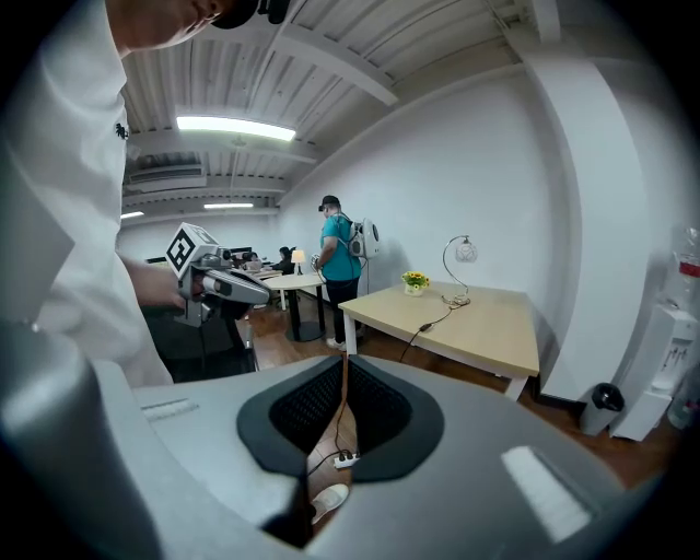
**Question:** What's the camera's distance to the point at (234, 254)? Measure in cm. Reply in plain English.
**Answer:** The estimated depth of the point at (234, 254) from the camera is 420.4cm.

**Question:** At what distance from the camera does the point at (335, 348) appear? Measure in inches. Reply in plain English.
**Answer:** The distance from the camera to the point at (335, 348) is 64.8in.

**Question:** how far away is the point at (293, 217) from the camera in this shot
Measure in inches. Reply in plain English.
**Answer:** The point at (293, 217) has a depth from the camera of 144.9in.

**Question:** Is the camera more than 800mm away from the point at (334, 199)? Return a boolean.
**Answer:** True

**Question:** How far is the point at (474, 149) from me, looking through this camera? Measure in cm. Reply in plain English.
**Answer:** The point at (474, 149) lies at roughly 91.1cm from the camera.

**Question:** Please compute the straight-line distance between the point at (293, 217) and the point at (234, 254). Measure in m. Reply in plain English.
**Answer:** Between the point at (293, 217) and the point at (234, 254), the distance is 2.216m.

